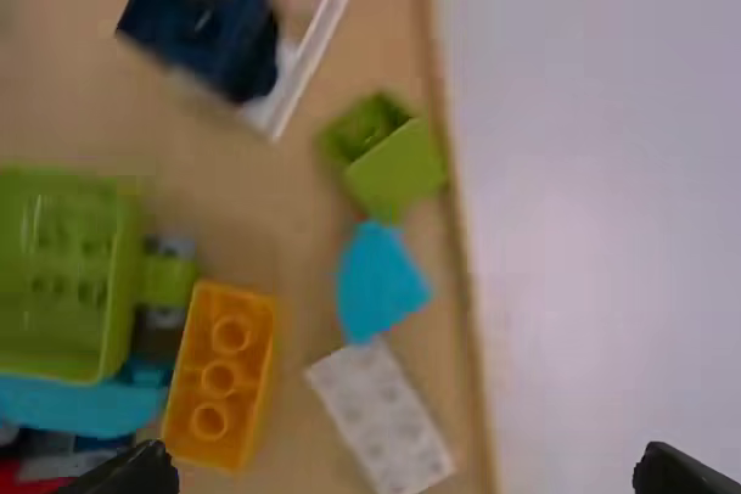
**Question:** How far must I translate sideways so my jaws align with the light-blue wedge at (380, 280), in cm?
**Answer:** 0.7 to the left

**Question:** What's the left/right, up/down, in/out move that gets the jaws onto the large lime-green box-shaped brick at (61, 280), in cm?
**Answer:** 11.1 to the left / 1.0 up / 7.1 forward

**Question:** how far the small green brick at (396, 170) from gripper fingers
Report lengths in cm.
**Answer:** 10.5

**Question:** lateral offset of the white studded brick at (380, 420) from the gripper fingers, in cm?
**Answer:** 0.8 to the left

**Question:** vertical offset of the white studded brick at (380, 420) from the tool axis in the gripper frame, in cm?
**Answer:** 5.4 down

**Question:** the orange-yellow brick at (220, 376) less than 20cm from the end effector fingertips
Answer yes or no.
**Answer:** yes

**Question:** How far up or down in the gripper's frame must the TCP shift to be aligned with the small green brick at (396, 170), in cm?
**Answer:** 3.9 up

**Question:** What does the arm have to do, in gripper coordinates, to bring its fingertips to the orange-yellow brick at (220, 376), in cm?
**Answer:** 6.4 to the left / 2.7 down / 6.9 forward

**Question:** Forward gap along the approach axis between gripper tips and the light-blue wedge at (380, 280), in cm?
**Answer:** 7.8

